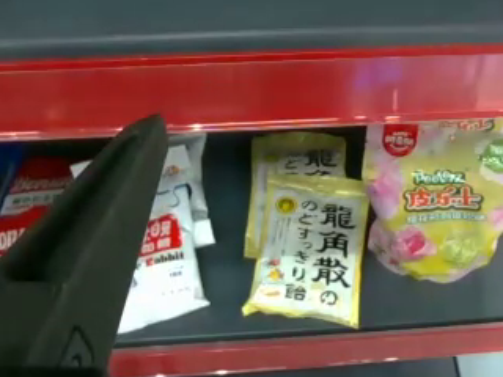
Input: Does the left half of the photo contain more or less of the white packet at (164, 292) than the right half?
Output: more
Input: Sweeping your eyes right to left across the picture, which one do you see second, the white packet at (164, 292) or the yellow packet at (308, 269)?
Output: the white packet
